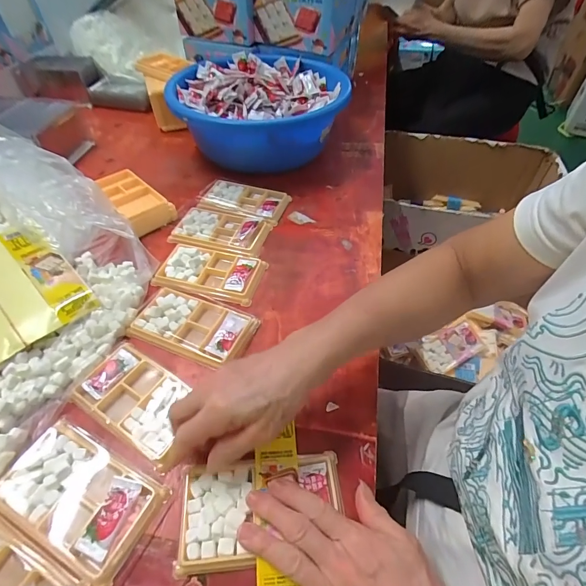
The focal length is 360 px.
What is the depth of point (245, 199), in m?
0.587
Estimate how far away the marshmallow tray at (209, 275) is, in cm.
48.8
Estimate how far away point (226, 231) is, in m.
0.539
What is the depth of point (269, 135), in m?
0.627
